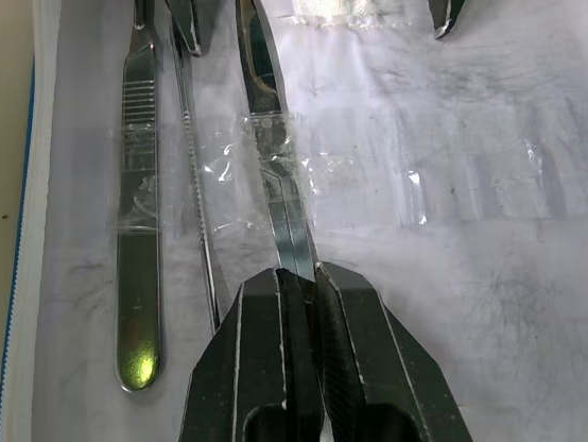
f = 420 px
Distance between the thin probe and the flat handle please
(in meters) Number only. 0.026
the depth at the thin probe, in meters? Number only. 0.106
What's your best estimate of how long the flat handle is, in meters? Number only. 0.097
Find the depth of the flat handle. (in meters) Number only. 0.101
